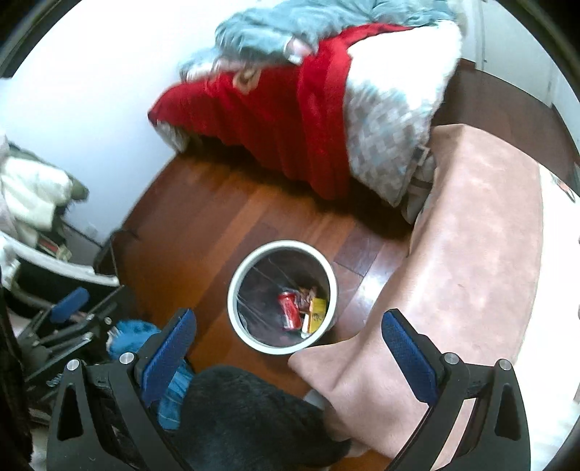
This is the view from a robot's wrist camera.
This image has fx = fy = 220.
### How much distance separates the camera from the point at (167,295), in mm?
Approximately 921 millimetres.

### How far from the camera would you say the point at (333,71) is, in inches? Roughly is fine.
Approximately 16 inches.

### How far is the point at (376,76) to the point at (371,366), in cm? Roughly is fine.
Approximately 54 centimetres.

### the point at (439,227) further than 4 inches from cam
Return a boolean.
True

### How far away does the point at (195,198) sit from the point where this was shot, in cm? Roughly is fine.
Approximately 115 centimetres.

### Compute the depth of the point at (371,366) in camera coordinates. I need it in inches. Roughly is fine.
Approximately 8 inches.

